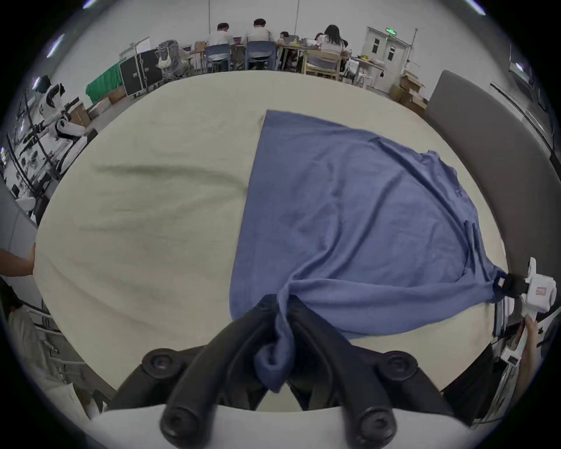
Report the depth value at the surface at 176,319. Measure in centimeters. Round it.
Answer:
15
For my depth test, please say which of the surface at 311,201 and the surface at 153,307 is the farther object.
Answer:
surface at 311,201
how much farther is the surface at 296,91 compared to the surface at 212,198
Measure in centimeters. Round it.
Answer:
31
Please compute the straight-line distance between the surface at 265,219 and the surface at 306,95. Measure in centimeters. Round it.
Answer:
60
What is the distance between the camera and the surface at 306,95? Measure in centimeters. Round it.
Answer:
52
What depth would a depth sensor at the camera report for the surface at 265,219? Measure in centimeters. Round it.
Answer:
22
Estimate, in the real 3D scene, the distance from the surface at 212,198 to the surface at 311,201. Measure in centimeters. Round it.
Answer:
15
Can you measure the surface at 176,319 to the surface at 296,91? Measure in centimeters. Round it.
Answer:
79
